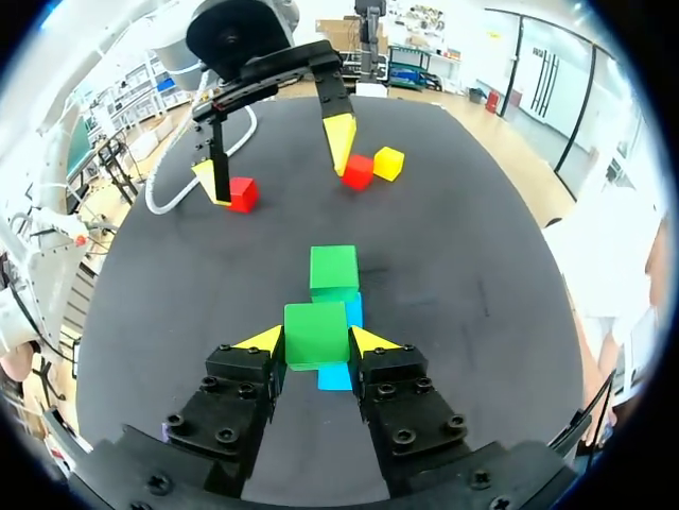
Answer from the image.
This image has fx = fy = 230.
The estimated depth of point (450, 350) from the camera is 6 in.
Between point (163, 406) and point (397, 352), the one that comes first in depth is point (397, 352).
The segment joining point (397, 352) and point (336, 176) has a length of 10 in.
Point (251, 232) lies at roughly 9 in from the camera.
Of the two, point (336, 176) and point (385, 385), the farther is point (336, 176).
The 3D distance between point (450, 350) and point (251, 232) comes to 9 in.
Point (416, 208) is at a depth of 10 in.
